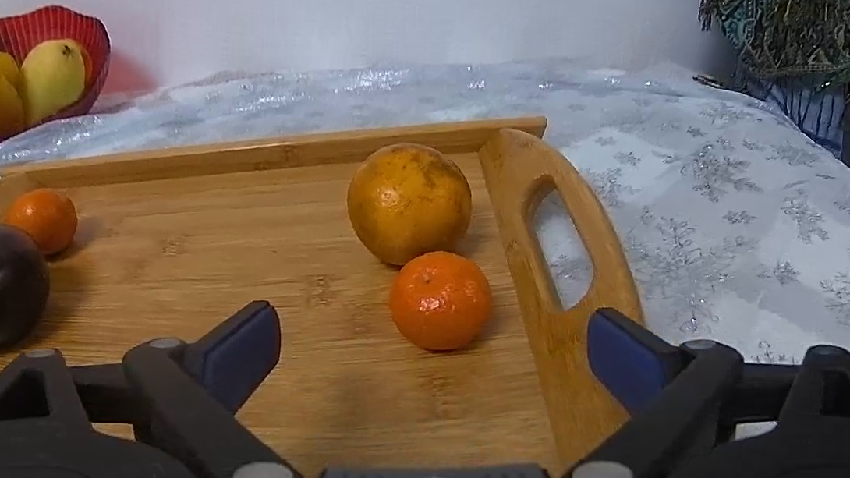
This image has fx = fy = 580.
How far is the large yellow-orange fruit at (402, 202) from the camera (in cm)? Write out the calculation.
True size ≈ 5.1 cm
Edges: (350, 220), (466, 181)
Size in pixels = √((466 − 350)² + (220 − 181)²) = 122 px
Distance = focal length × true size / size in pixels = 580 × 5.1 / 122 = 24.2 cm
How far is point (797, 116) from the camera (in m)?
0.55
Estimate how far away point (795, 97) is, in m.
0.54
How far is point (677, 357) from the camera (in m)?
0.10
